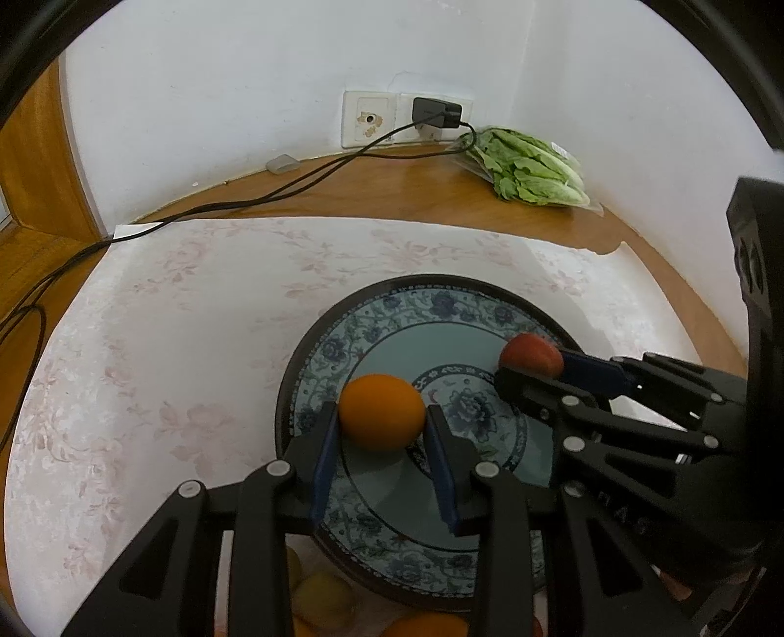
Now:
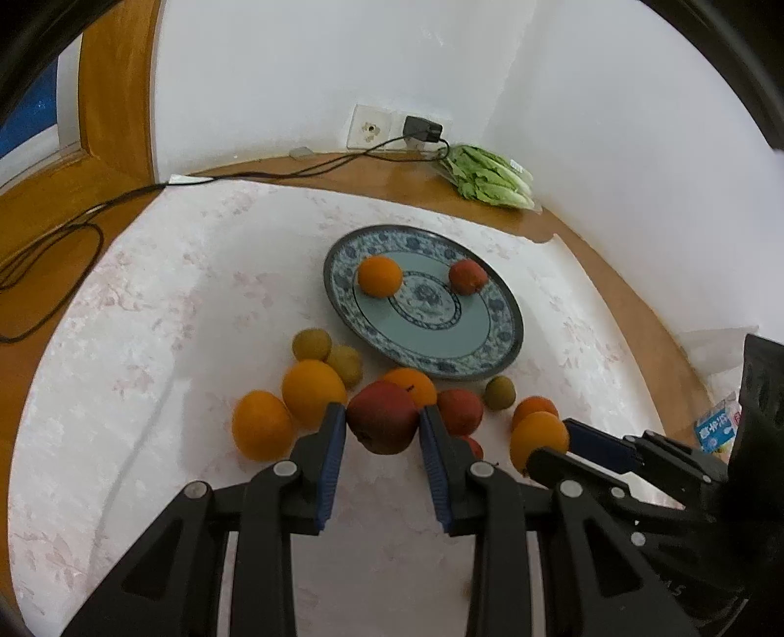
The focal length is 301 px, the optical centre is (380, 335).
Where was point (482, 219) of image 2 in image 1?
[532, 230]
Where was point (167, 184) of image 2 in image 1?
[112, 240]
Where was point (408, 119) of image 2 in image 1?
[417, 101]
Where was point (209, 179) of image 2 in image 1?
[159, 224]
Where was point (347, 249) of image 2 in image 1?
[326, 346]
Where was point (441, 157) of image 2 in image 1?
[466, 146]
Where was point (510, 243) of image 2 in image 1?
[575, 265]
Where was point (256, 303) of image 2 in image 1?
[189, 466]
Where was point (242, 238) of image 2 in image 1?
[177, 331]
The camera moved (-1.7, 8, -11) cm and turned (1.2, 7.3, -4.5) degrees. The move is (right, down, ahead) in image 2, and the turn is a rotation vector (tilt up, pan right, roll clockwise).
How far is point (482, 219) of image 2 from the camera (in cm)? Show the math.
In image 1: (532, 230)
Lens distortion: too large to triangulate
Depth ≈ 42.7 cm
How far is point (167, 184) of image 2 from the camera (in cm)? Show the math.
In image 1: (112, 240)
Lens distortion: too large to triangulate
Depth ≈ 28.6 cm
